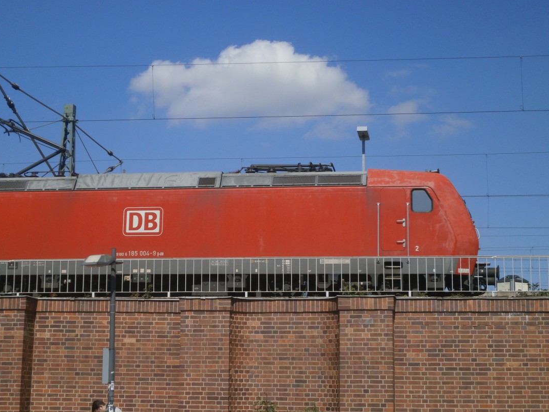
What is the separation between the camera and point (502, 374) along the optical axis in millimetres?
14672

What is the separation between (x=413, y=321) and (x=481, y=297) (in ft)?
5.24

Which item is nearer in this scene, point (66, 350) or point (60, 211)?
point (66, 350)

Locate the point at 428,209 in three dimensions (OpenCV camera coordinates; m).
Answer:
(4.38, 0.10, 19.72)

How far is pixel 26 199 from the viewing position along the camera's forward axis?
2187 cm

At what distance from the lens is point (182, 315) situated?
51.0ft

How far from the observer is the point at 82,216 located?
844 inches

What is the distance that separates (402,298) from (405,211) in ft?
16.7

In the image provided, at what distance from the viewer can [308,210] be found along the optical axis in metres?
20.5

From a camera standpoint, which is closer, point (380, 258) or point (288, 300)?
point (288, 300)

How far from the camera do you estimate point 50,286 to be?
2013 cm

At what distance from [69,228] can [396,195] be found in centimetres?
1008

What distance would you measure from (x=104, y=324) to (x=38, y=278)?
500 cm

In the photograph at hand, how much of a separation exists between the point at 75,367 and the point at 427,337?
802 centimetres

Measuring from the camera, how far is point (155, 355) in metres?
15.8

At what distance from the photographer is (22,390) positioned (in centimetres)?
1552

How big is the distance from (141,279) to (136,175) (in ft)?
11.5

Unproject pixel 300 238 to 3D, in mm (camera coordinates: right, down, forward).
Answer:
(759, 947, 20448)

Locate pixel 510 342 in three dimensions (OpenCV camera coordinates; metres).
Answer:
(5.03, 2.92, 14.79)

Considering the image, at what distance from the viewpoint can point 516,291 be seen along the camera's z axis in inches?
623

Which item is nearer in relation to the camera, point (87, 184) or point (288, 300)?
point (288, 300)
